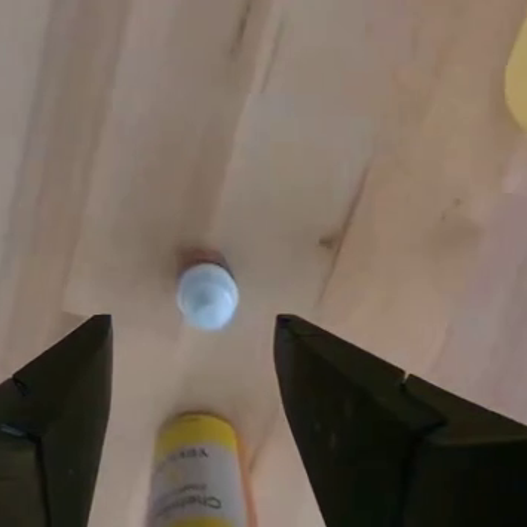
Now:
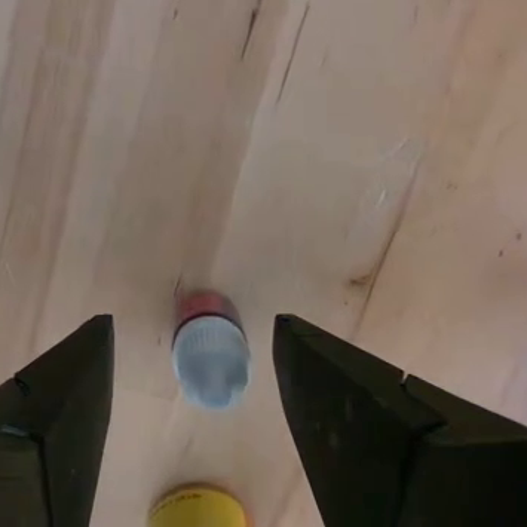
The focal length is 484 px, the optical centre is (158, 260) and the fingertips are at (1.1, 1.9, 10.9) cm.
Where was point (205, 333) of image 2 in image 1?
[203, 276]
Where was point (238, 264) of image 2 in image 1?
[231, 226]
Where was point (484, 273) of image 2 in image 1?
[430, 235]
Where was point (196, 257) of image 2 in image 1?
[196, 222]
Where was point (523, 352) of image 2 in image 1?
[462, 301]
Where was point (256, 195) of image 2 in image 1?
[246, 170]
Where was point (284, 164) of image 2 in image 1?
[268, 144]
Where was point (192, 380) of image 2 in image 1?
[192, 309]
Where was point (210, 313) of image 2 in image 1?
[207, 261]
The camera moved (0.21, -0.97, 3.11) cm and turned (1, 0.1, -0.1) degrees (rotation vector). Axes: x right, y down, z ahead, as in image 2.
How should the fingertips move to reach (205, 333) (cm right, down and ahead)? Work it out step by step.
Match in image 1: (203, 276)
Lens distortion: small
Corrected for the turn = (203, 276) rotated by (-1, -0.1, 0.1) degrees = (202, 285)
Shift in y = 285 - 333 = -48 px
Pixels from centre = 285 - 260 = 25 px
Depth = (focal length * move down - pixels from centre * move ahead) / shift = (484 * (-0.97) - 25 * 3.11) / (-48) = (-469.48 - 77.75) / (-48) = -547.23 / (-48) = 11.4 cm
Right of the camera = (x - centre x) * depth / focal length = (205 - 158) * 11.4 / 484 = 1.1 cm
Down from the camera = (y - centre y) * depth / focal length = (333 - 260) * 11.4 / 484 = 1.7 cm
From the fingertips = (right, down, depth) - fingertips = (1.1, 1.7, 11.4) - (1.1, 1.9, 10.9) = (0.0, -0.2, 0.5) cm
Would the fingertips close on that exact spot? maybe
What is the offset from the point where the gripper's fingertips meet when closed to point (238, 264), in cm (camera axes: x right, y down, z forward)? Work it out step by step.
Match in image 1: (231, 226)
Lens distortion: small
Corrected for the turn = (231, 226) rotated by (-1, -0.1, 0.1) degrees = (230, 235)
Shift in y = 235 - 264 = -29 px
Pixels from centre = 235 - 260 = -25 px
Depth = (focal length * move down - pixels from centre * move ahead) / shift = (484 * (-0.97) - (-25) * 3.11) / (-29) = (-469.48 - (-77.75)) / (-29) = -391.73 / (-29) = 13.5 cm
Right of the camera = (x - centre x) * depth / focal length = (238 - 158) * 13.5 / 484 = 2.2 cm
Down from the camera = (y - centre y) * depth / focal length = (264 - 260) * 13.5 / 484 = 0.1 cm
From the fingertips = (right, down, depth) - fingertips = (2.2, 0.1, 13.5) - (1.1, 1.9, 10.9) = (1.1, -1.8, 2.6) cm
Would the fingertips close on that exact spot? no
